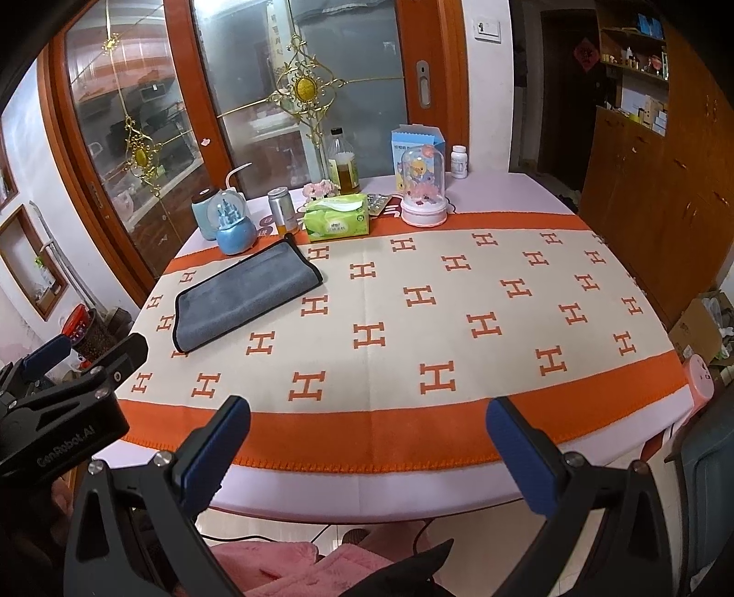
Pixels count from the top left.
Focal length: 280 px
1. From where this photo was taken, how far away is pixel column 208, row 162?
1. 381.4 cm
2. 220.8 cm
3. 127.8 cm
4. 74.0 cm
4. 74.0 cm
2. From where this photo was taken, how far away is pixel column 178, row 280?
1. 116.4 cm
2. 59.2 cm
2. 59.2 cm
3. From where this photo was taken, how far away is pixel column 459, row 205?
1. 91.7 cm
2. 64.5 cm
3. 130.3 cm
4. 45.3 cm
2. 64.5 cm
